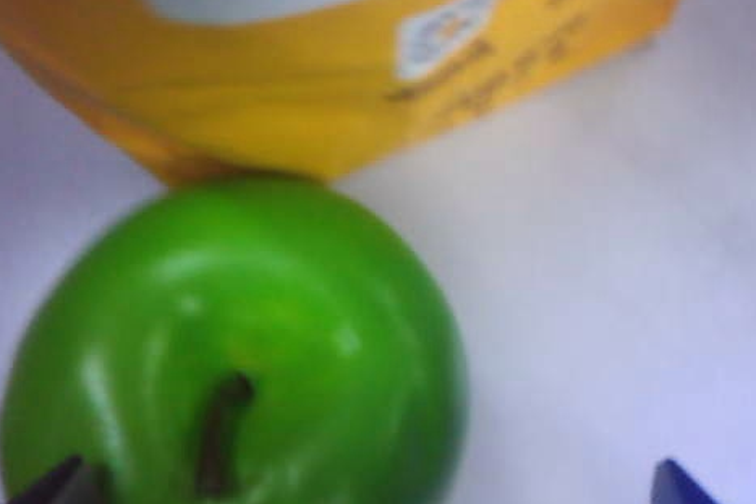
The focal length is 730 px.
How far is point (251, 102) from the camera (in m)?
0.111
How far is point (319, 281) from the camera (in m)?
0.118
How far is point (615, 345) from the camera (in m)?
0.192
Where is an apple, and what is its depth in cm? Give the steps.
Location: (250, 355)
Endpoints: (12, 370), (463, 370)
Apparent size = 463 - 12 = 451 px
Physical size ≈ 7.2 cm
Depth = focal length * physical size / apparent size = 730 * 7.2 / 451 = 11.7 cm
